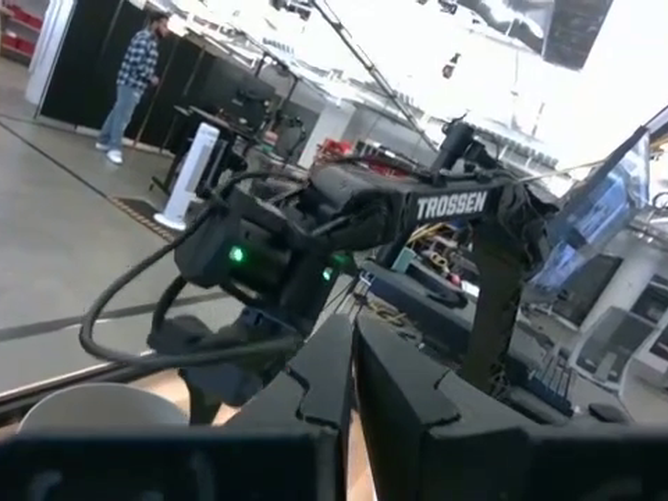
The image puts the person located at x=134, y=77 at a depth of 3.67 metres.
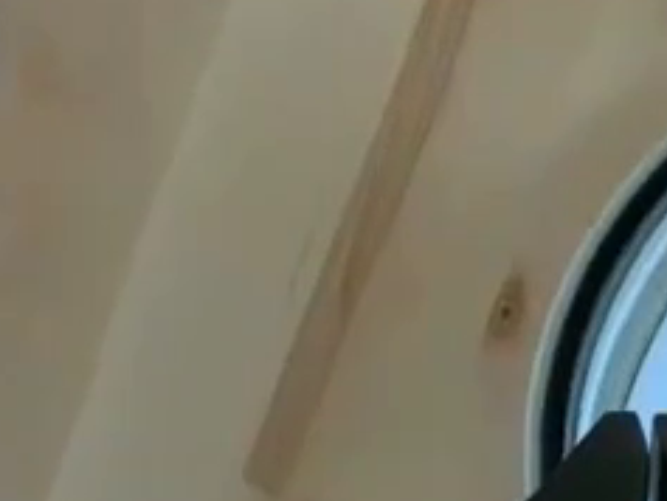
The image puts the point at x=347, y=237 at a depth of 0.24 metres.
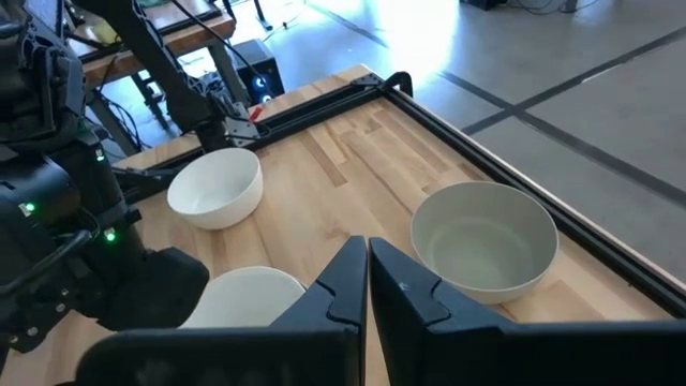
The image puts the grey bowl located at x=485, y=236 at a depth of 0.46 metres.
